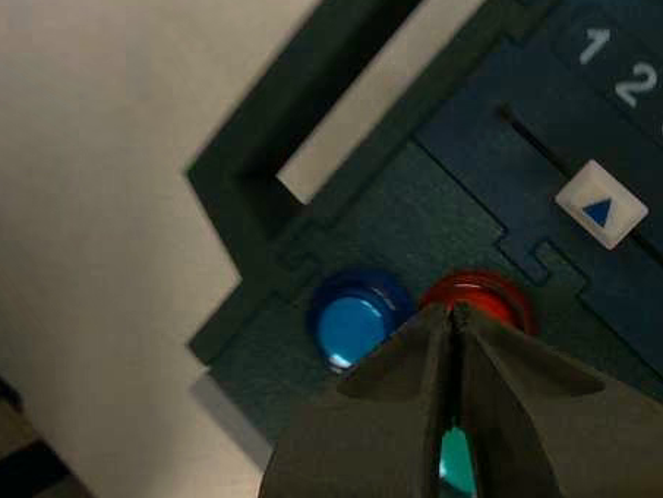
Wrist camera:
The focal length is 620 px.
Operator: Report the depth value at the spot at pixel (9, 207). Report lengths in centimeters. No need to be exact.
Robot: 34
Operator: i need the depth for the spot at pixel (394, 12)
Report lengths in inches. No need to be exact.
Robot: 7
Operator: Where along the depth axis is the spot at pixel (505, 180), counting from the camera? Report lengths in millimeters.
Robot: 161
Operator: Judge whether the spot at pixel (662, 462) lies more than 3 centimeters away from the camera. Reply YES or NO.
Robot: YES.
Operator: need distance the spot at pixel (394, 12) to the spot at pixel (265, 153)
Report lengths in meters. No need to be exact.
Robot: 0.06
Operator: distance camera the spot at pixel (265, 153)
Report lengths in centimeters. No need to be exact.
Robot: 19
